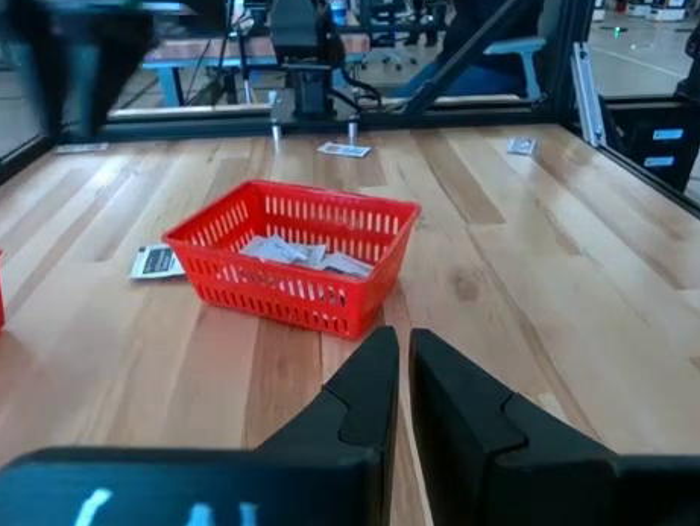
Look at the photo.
Input: Say how much deeper the surface at (512,196) sits than the surface at (533,391).
A) 33.4 centimetres B) 23.4 centimetres C) 67.9 centimetres D) 47.6 centimetres
Output: B
Input: Tell me how far into the scene the surface at (597,391) sits, measured from the camera.
A) 12.9 centimetres B) 117.7 centimetres C) 56.3 centimetres D) 26.9 centimetres
Output: D
Input: Depth order question: does the surface at (126,361) come after the surface at (333,102) going away from the camera?
A) Yes B) No
Output: B
Input: Work out how far the surface at (20,453) is from the camera's viewpoint.
A) 25.6 centimetres B) 18.1 centimetres
Output: A
Input: How far off is the surface at (126,361) from the surface at (597,391)?
A) 28.3 centimetres B) 50.7 centimetres C) 90.7 centimetres D) 162.2 centimetres
Output: A
Input: How far into the scene is the surface at (430,297), counting from the camera?
A) 166.8 centimetres B) 36.2 centimetres C) 358.1 centimetres D) 77.7 centimetres
Output: B
Input: What is the direct line distance between the surface at (512,196) and the surface at (333,102)?
A) 143.3 centimetres B) 32.2 centimetres C) 87.1 centimetres D) 53.0 centimetres
Output: B
